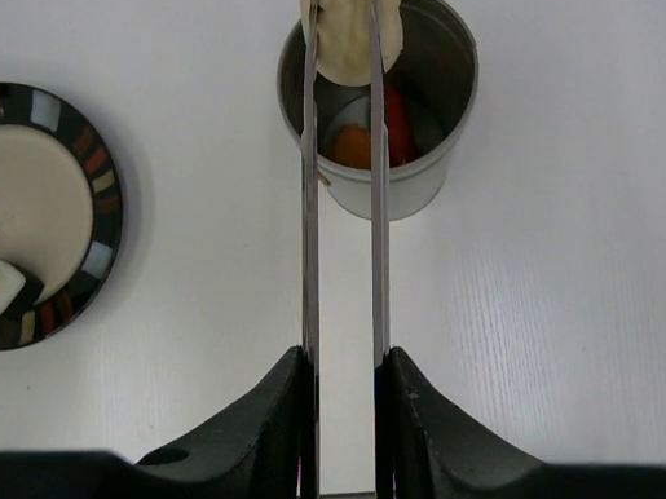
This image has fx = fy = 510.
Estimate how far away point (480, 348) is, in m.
0.41
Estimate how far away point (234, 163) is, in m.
0.42
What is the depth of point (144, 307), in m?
0.43
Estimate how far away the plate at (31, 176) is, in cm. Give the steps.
Physical size ≈ 21.1 cm
Edge pixels: (33, 87), (33, 343)
Size in the image = 343 − 87 = 256 px
Distance from the camera = focal length × physical size / size in the image = 510 × 21.1 / 256 = 42.0 cm
